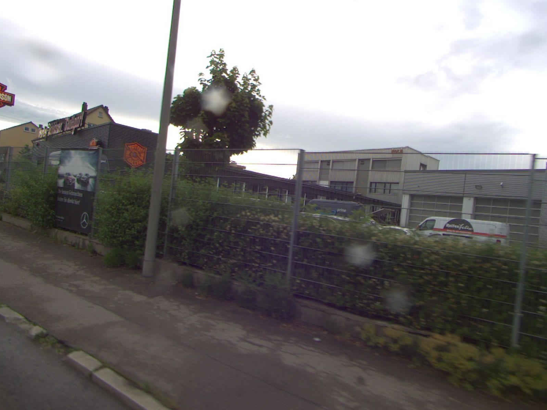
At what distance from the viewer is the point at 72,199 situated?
784 centimetres

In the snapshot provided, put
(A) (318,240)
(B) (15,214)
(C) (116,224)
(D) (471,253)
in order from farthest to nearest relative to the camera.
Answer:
(B) (15,214) > (C) (116,224) > (A) (318,240) > (D) (471,253)

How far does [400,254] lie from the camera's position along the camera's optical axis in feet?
12.3

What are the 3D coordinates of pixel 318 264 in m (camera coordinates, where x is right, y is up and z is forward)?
(0.59, -0.76, 4.42)

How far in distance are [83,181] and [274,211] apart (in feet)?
15.9

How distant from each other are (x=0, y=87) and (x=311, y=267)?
695 inches

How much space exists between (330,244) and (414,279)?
42.4 inches

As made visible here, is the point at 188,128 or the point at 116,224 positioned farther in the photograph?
the point at 188,128

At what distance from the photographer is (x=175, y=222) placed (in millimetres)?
5836

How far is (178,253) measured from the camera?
5.80m

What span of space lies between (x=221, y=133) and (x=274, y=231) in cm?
449

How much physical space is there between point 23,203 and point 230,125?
6145 mm

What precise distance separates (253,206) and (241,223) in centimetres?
33

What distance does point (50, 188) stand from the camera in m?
8.13

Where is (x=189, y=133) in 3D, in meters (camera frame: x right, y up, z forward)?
(-2.10, 1.73, 8.59)

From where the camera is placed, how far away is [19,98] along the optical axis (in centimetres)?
1548

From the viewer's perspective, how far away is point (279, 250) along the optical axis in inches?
186

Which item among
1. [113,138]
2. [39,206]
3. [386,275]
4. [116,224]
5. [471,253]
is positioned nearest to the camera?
[471,253]

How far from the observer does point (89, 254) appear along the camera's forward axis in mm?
6849

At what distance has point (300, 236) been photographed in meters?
4.61

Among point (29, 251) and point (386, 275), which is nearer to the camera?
point (386, 275)

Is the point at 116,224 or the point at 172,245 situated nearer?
the point at 172,245

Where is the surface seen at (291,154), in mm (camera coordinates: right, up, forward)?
(245, 645, 4553)
